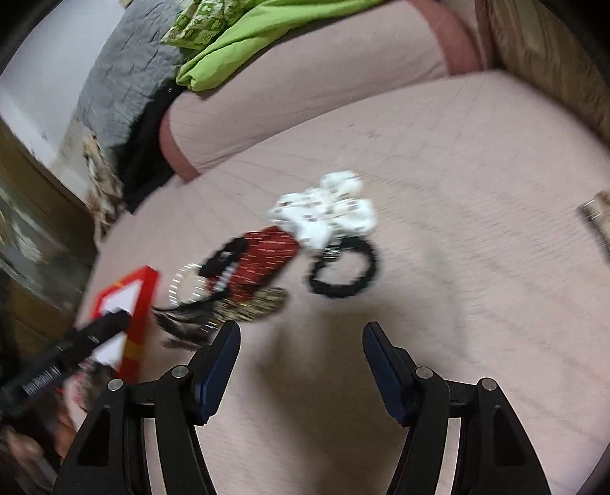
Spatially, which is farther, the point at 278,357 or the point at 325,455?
the point at 278,357

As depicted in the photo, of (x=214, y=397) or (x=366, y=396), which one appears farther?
(x=366, y=396)

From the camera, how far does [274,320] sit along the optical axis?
189mm

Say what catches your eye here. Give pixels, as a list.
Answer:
- black hair tie [343,273]

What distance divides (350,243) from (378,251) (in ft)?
0.076

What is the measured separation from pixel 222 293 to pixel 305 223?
9.7 centimetres

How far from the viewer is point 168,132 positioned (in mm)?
478

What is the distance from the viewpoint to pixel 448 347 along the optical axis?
0.379ft

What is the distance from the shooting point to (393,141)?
9.68 inches

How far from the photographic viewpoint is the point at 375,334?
0.312ft

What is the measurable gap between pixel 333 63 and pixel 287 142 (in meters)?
0.188

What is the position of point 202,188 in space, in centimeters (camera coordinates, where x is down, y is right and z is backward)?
(-12.2, -20.7, -44.0)

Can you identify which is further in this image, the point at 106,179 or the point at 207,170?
the point at 106,179

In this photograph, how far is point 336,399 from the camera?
0.130 meters

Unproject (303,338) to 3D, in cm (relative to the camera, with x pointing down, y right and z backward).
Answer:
(6.8, -0.1, -16.8)

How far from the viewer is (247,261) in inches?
7.65

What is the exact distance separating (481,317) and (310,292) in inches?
5.15

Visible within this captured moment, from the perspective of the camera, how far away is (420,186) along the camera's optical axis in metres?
0.193
